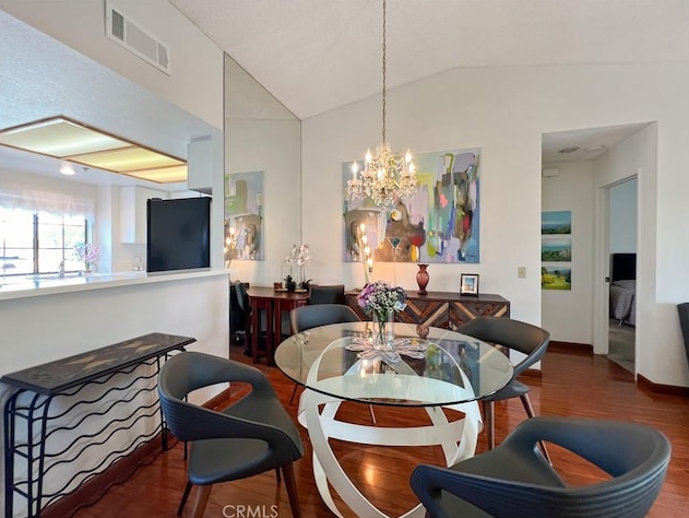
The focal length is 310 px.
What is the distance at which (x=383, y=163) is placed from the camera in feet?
7.90

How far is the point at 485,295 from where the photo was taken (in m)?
3.46

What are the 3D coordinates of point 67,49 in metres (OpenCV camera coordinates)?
(-1.47, -1.11, 1.66)

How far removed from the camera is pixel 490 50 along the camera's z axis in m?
3.18

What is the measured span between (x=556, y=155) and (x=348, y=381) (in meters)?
4.15

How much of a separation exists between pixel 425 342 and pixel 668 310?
265cm

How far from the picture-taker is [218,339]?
274cm

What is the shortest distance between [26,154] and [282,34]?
365 cm

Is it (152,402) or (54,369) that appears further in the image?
(152,402)

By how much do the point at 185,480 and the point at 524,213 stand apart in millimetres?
3743

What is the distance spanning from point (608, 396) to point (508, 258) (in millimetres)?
1529

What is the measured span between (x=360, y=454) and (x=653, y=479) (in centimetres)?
162

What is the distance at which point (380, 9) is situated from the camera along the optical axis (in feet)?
8.56

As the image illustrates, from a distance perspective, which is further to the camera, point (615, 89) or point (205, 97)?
point (615, 89)

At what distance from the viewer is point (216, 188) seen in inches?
111

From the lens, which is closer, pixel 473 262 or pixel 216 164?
pixel 216 164

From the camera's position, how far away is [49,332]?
1.54m

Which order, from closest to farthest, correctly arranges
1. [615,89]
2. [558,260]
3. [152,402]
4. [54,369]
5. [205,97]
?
[54,369]
[152,402]
[205,97]
[615,89]
[558,260]

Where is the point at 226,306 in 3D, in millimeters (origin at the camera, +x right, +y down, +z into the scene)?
(-1068, 432, 2845)

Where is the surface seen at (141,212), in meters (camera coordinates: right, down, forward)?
(-3.64, -0.83, 5.62)

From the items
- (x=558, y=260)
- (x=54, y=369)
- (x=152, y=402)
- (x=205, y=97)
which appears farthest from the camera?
(x=558, y=260)

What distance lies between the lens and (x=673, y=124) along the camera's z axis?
2942mm

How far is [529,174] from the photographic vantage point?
3.38 meters
